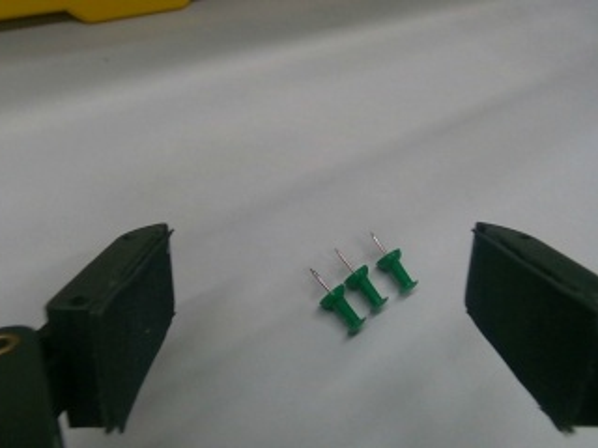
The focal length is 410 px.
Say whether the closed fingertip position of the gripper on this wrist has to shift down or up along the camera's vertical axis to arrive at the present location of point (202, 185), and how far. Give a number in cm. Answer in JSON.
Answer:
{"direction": "up", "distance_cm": 2.1}

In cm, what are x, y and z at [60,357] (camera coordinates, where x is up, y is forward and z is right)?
(-2.1, 6.1, -3.7)

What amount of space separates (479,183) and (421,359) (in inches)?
3.39

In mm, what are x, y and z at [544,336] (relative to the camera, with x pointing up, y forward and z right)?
(-20, 74, 44)

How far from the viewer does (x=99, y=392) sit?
0.203 feet

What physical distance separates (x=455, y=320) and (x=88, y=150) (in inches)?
5.47

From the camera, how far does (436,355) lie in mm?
124

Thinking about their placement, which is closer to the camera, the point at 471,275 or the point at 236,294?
the point at 471,275

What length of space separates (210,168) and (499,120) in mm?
145

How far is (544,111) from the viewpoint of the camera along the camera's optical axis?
0.22 metres

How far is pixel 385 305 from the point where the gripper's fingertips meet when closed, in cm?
3.4

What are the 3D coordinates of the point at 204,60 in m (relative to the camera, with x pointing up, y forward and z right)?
(0.076, 0.186, -0.044)

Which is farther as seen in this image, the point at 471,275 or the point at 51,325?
the point at 471,275

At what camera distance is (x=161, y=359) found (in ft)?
0.35

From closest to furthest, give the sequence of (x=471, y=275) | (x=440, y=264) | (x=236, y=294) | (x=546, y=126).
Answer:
1. (x=471, y=275)
2. (x=236, y=294)
3. (x=440, y=264)
4. (x=546, y=126)

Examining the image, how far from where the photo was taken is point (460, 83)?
217mm

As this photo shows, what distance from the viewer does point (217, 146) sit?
0.16m

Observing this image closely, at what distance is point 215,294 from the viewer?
0.12 m

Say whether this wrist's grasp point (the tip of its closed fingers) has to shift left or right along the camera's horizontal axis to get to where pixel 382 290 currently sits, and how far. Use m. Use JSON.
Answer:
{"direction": "right", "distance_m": 0.023}

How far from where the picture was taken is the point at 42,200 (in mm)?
127

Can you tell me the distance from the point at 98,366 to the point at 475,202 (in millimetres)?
150

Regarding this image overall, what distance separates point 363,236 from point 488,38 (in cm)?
18.5

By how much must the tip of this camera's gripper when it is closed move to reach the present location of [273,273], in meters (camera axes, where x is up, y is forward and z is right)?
(-0.008, 0.015, -0.012)

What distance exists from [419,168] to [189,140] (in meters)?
0.09

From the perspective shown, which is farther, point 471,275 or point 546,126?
point 546,126

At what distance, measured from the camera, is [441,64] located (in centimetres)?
22.4

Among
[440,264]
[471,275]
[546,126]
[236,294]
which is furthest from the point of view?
[546,126]
